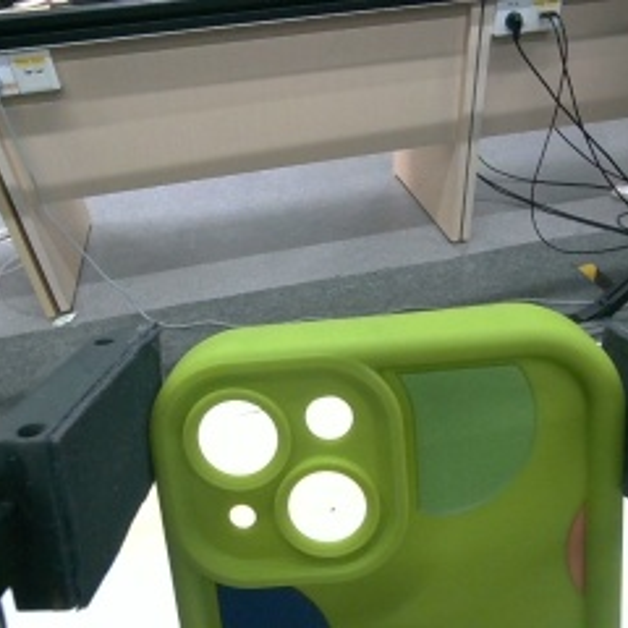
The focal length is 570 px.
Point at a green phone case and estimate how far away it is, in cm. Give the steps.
Pixel: (459, 433)
Edges: (155, 465), (621, 465)
Span in the image = 621 - 155 = 466 px
Physical span ≈ 6.6 cm
Distance from the camera = focal length · physical span / span in the image = 570 · 6.6 / 466 = 8.1 cm
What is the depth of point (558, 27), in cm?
137.1
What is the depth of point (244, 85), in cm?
138.9
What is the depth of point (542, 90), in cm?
152.2
